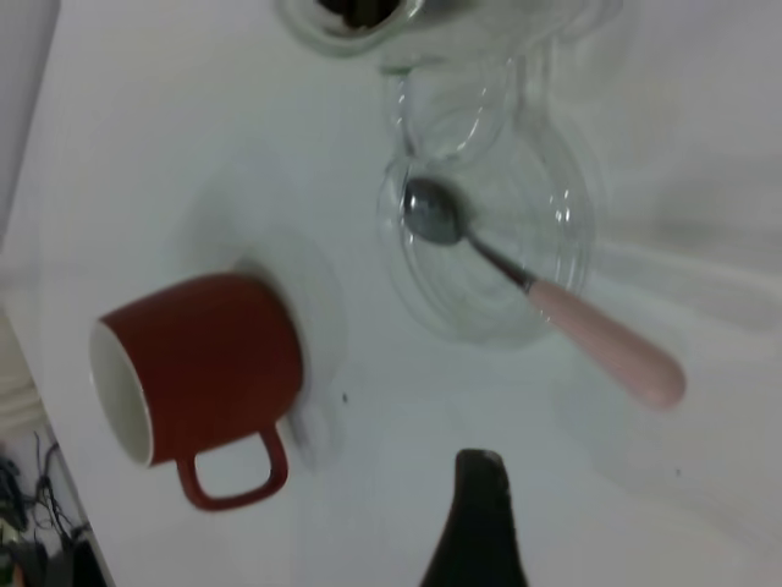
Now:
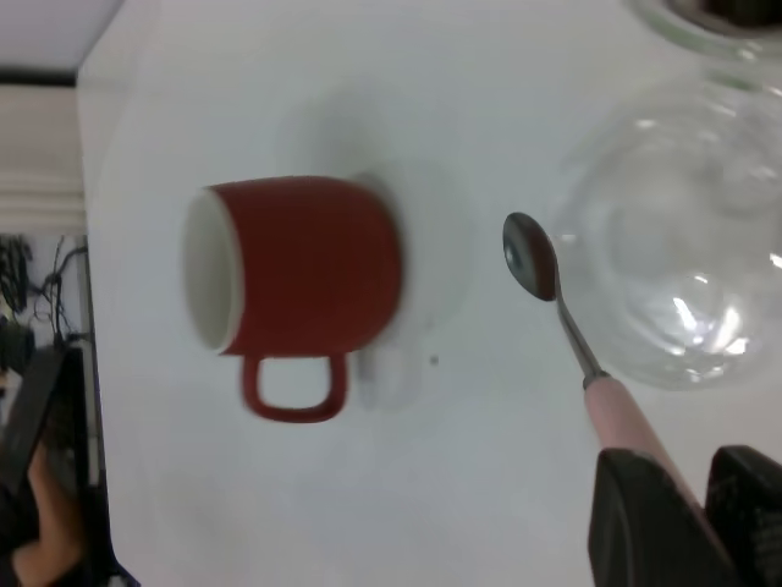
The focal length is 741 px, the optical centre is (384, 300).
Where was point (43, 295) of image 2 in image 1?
[38, 502]
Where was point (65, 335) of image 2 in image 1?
[70, 533]
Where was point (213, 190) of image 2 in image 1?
[102, 321]
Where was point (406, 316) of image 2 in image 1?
[313, 371]
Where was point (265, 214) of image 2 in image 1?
[150, 324]
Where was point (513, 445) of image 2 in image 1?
[430, 445]
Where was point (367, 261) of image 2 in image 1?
[257, 334]
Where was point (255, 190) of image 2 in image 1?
[138, 307]
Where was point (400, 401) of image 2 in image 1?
[337, 451]
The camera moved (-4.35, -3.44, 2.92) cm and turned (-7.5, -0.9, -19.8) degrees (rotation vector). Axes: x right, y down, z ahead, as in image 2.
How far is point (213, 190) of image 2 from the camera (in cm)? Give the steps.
Same point in image 1: (102, 321)
Lens distortion: small
Without the rotation = (102, 321) rotated by (7.5, 0.9, 19.8) degrees = (138, 130)
Parallax in x = 138 - 213 = -75 px
Pixels from centre = 138 - 384 = -246 px
Depth = (focal length * move right - pixels from centre * move ahead) / parallax = (741 * (-4.35) - (-246) * 2.92) / (-75) = (-3223.35 - (-718.32)) / (-75) = -2505.03 / (-75) = 33.4 cm
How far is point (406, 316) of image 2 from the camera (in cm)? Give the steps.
Same point in image 1: (313, 371)
Lens distortion: small
Without the rotation = (313, 371) rotated by (7.5, 0.9, 19.8) degrees = (321, 250)
Parallax in x = 321 - 406 = -85 px
Pixels from centre = 321 - 384 = -63 px
Depth = (focal length * move right - pixels from centre * move ahead) / parallax = (741 * (-4.35) - (-63) * 2.92) / (-85) = (-3223.35 - (-183.96)) / (-85) = -3039.39 / (-85) = 35.8 cm
